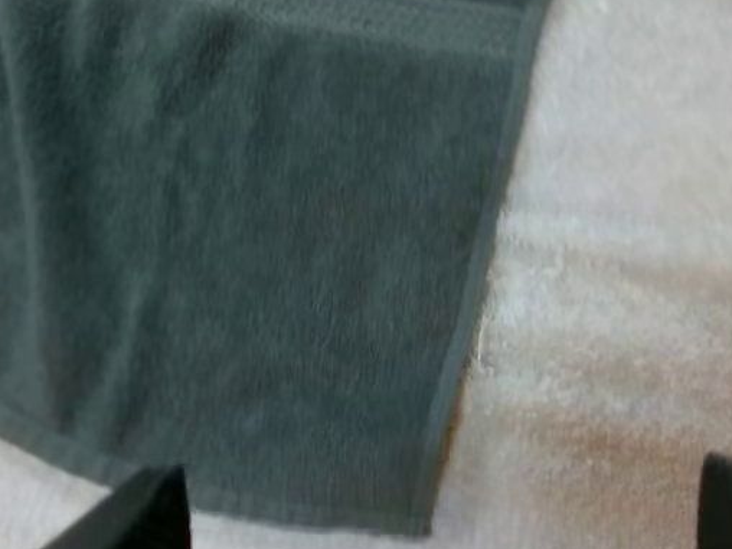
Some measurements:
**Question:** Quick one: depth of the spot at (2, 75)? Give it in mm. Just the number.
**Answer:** 439

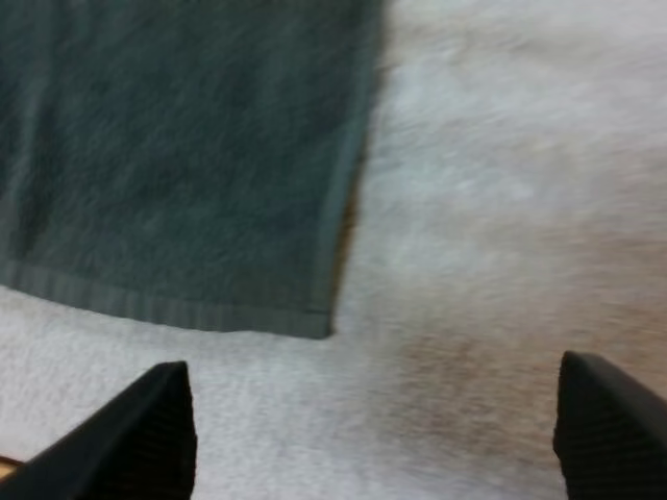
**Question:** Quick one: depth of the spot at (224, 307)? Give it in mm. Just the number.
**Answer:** 269

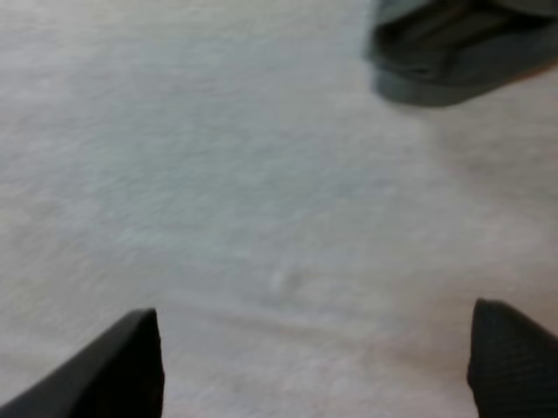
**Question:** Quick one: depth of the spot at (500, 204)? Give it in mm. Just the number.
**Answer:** 374

